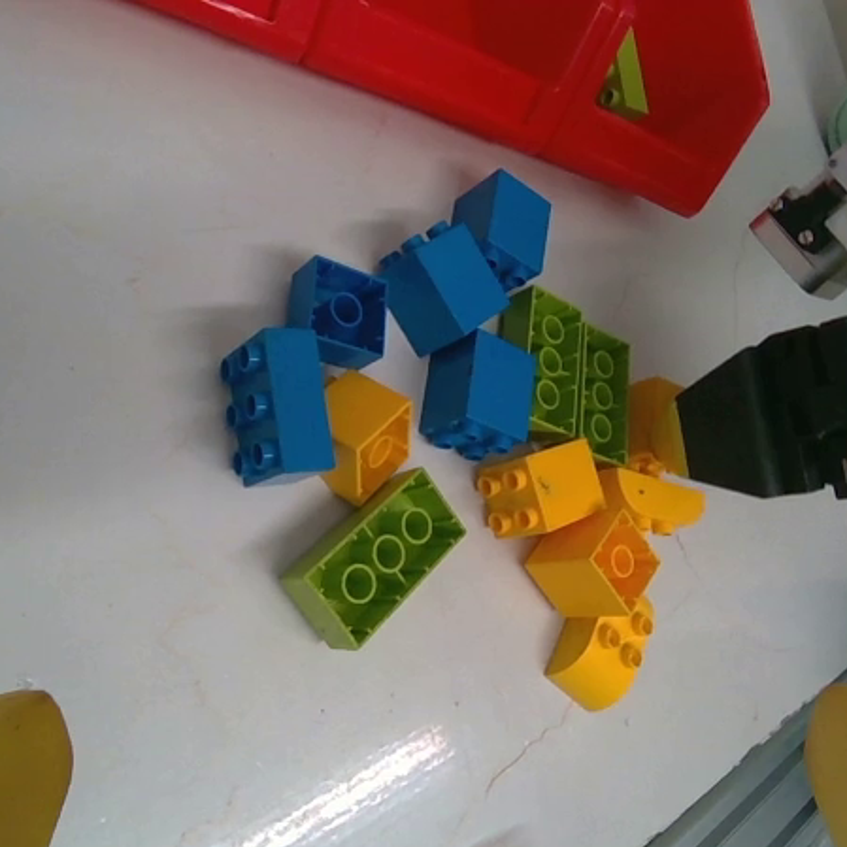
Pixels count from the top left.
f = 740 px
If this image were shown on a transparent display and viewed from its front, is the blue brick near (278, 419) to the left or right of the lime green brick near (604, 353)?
left

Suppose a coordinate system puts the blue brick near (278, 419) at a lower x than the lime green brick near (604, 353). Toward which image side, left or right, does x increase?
right

